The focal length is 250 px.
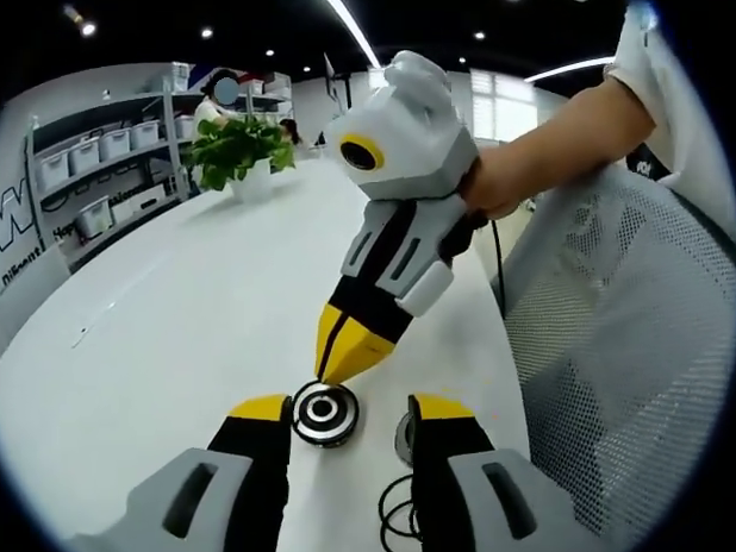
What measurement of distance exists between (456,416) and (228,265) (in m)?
0.376

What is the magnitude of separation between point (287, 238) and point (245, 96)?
3.416 m

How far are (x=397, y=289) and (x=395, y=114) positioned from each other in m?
0.088

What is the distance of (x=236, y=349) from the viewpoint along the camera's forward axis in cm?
20.8

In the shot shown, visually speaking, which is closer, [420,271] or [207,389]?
[420,271]

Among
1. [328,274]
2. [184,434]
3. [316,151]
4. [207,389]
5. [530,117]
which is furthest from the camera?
[530,117]

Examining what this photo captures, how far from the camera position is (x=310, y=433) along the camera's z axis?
128mm

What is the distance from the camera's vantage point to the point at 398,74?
0.098 meters

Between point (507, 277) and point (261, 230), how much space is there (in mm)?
445

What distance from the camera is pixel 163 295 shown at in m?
0.287

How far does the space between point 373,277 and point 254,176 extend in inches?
27.67

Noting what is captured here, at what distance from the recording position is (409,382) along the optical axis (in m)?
0.179

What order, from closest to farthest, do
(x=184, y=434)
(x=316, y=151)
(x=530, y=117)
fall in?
(x=184, y=434)
(x=316, y=151)
(x=530, y=117)

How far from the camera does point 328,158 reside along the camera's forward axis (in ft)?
5.413

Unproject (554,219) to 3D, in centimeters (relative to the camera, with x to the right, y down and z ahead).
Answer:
(20.0, -6.2, 21.1)

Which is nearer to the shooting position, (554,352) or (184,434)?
(184,434)

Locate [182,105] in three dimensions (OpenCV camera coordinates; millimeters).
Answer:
(-2017, -1923, 1719)

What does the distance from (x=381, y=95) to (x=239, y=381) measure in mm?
225

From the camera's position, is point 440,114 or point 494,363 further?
point 494,363

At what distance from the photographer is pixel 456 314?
242mm

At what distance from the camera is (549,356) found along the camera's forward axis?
17.4 centimetres

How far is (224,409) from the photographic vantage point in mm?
152

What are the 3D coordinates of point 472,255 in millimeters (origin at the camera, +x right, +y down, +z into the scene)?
(152, -31, 345)
